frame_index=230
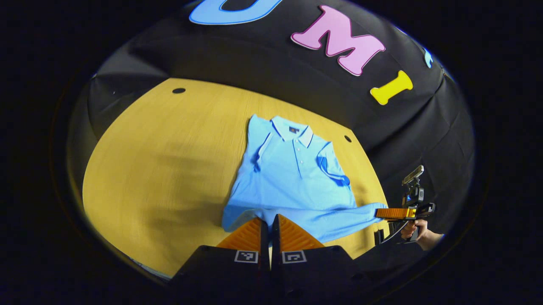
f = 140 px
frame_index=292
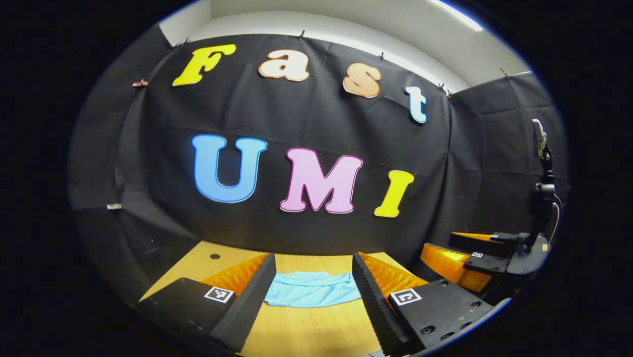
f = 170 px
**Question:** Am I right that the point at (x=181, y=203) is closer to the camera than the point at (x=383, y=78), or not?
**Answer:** Yes.

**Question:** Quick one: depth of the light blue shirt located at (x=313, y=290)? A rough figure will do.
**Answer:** 53cm.

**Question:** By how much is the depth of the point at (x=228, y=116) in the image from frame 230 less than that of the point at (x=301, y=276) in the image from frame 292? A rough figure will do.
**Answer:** 21cm.

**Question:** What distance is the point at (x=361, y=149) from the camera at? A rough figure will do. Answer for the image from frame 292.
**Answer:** 75cm.

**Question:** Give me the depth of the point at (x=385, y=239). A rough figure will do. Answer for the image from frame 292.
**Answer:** 86cm.

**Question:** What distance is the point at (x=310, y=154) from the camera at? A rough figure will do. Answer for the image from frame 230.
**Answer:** 44cm.

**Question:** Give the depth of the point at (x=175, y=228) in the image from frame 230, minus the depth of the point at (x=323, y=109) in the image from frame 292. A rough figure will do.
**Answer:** -54cm.

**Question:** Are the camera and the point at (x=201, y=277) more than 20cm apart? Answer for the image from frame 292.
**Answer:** Yes.

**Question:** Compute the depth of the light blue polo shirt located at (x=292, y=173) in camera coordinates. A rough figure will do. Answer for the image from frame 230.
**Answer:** 35cm.

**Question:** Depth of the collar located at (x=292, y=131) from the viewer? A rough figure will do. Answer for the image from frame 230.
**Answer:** 48cm.

